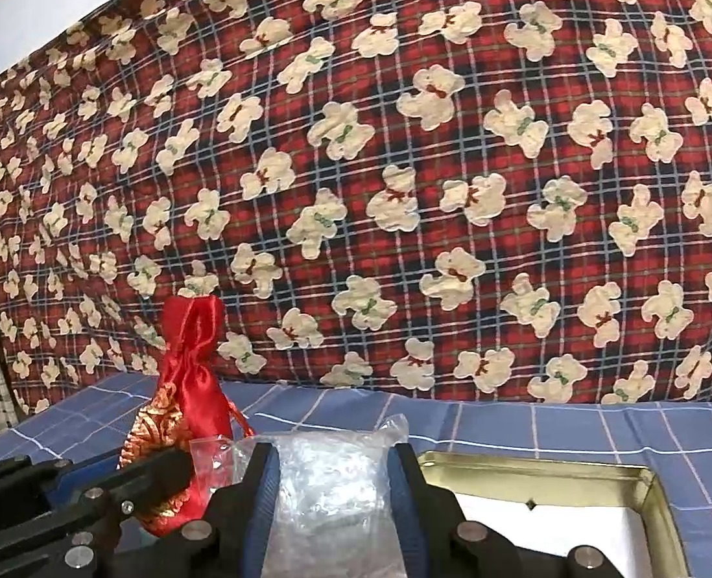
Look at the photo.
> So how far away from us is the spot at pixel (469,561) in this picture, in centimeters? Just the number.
6.4
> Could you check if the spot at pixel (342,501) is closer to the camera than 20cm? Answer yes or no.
yes
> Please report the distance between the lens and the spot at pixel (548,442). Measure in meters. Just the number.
0.364
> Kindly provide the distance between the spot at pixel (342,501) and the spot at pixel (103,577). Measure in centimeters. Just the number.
7.5
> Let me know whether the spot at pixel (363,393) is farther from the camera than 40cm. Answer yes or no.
yes
